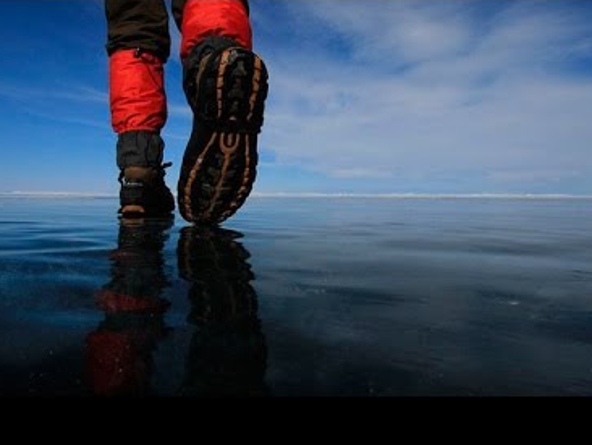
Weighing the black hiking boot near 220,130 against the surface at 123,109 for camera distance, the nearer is the black hiking boot near 220,130.
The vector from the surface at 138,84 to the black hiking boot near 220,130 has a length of 27.5 cm.
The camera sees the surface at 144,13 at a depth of 99.1 cm.
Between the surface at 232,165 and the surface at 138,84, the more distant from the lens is the surface at 138,84.
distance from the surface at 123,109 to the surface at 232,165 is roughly 29.1 cm
